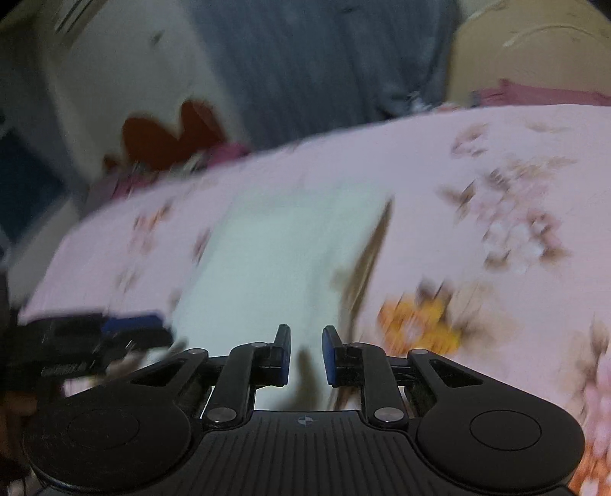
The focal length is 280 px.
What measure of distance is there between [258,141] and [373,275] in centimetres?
157.9

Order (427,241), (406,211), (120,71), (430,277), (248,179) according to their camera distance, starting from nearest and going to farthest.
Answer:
(430,277) → (427,241) → (406,211) → (248,179) → (120,71)

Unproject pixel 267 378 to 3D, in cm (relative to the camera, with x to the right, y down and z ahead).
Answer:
(-1.3, 3.9, 9.2)

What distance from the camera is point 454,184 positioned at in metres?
0.281

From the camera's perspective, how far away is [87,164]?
182.4 cm

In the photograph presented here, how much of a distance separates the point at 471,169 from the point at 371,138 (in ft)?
0.585

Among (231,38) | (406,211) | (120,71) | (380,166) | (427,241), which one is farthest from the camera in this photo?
(120,71)

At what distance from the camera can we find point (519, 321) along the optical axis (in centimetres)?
15.6

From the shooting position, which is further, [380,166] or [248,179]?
[248,179]

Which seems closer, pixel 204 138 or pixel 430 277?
pixel 430 277

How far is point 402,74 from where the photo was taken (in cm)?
113.8

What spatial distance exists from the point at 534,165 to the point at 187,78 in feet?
6.094

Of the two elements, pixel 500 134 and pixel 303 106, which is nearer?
pixel 500 134

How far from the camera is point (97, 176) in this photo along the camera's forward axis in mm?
1929

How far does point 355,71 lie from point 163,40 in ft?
4.024

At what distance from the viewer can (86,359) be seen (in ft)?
0.646

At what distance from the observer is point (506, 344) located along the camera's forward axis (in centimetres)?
15.0

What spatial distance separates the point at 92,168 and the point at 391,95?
239.5 centimetres

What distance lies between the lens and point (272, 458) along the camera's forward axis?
0.148 ft

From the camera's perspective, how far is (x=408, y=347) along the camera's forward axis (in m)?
0.183

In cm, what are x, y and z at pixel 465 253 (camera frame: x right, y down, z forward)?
(13.8, -0.9, 21.8)

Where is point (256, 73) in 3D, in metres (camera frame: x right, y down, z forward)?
(-0.267, -1.034, 1.273)

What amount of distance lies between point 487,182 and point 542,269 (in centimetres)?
13.2
